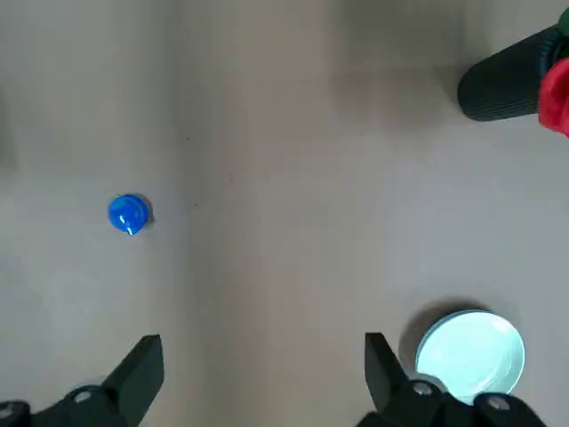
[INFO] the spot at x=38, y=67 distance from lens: 557mm
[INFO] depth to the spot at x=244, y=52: 554mm
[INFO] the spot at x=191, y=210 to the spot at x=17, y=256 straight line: 325mm
